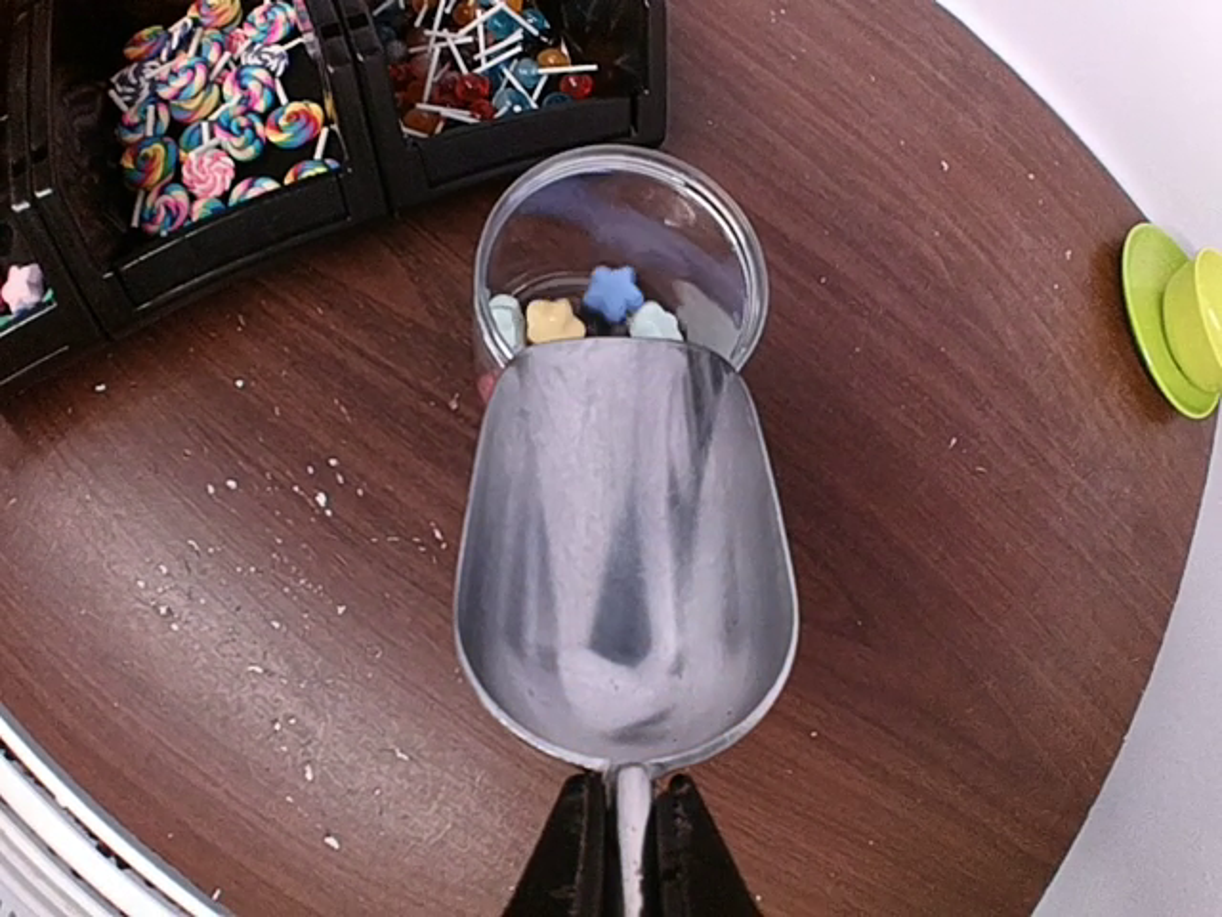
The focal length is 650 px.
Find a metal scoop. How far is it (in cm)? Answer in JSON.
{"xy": [625, 597], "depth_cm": 10.7}
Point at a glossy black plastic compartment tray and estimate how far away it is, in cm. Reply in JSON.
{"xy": [422, 170], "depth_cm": 21.6}
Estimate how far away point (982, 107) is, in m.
0.35
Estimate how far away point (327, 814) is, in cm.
21.9
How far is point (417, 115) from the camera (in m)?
0.24
